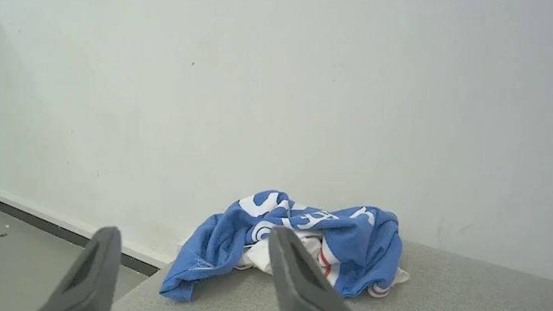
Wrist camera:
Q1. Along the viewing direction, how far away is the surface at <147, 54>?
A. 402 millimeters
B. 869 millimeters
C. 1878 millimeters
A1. B.

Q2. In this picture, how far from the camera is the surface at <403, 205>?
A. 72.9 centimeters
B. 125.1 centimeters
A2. A.

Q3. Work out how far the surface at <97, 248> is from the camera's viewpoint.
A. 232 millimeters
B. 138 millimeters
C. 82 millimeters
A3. C.

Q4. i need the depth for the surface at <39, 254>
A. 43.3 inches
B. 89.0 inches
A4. A.

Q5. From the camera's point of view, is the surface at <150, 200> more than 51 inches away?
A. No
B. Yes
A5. A.

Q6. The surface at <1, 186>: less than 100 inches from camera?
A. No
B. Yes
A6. B.

